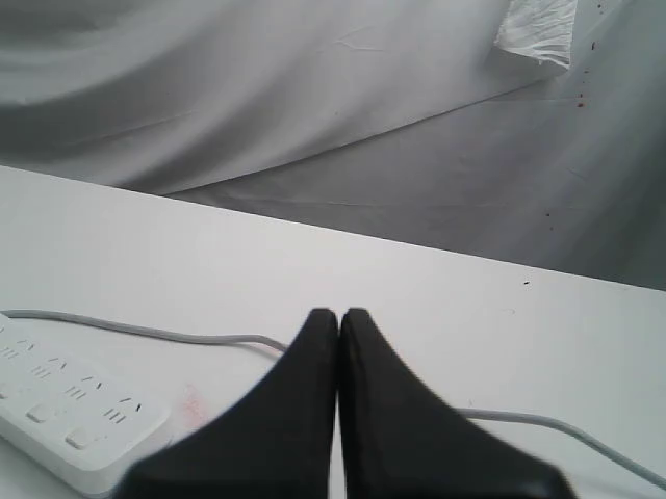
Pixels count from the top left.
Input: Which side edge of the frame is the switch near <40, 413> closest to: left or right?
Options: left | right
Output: left
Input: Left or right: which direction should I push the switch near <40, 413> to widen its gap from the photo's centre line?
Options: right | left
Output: left
